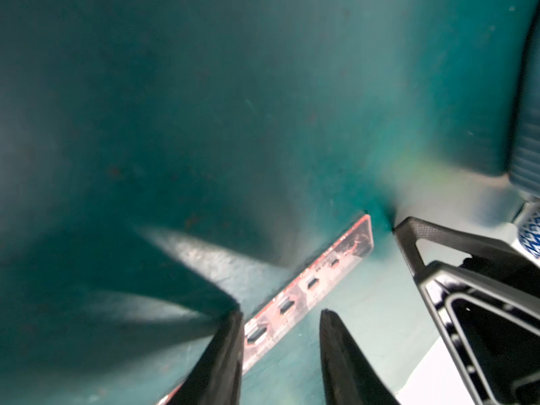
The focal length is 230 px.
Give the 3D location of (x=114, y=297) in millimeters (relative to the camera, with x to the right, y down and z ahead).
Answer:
(-41, 24, 64)

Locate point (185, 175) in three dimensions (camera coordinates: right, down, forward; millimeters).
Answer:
(-21, -6, 58)

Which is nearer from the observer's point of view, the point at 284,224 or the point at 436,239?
the point at 284,224

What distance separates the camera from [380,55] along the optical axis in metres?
0.070

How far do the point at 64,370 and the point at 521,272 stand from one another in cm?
20.7

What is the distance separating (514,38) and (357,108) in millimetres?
111

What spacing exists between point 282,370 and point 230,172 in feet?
0.425

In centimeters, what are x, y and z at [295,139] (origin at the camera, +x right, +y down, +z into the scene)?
(0.8, -1.8, 6.9)

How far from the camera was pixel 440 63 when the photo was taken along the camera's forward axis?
0.282ft

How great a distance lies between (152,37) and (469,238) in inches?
6.83

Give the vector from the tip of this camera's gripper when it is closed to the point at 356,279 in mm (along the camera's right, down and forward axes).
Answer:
(47, -4, 41)

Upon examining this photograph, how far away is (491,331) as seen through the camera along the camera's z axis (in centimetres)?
12.3

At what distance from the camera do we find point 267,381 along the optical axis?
0.444 ft

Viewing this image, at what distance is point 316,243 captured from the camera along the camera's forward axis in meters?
0.099

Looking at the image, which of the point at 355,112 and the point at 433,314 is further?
the point at 433,314

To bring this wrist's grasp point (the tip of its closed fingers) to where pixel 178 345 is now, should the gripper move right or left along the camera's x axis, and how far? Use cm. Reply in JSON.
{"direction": "left", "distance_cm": 3.9}

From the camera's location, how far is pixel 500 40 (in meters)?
0.100

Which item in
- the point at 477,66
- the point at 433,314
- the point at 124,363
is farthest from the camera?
the point at 433,314

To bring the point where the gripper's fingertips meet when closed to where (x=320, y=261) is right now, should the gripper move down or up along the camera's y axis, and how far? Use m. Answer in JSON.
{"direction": "up", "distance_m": 0.022}

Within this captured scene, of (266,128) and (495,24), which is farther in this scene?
(495,24)

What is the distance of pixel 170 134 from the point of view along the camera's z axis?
52 millimetres

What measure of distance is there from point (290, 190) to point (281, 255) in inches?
1.07

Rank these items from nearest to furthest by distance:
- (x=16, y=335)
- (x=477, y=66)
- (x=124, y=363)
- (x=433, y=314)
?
1. (x=16, y=335)
2. (x=124, y=363)
3. (x=477, y=66)
4. (x=433, y=314)

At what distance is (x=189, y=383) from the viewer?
0.063 m

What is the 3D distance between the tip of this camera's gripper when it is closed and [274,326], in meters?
0.018

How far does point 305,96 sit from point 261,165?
0.022 m

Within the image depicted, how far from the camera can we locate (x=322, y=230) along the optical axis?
0.319ft
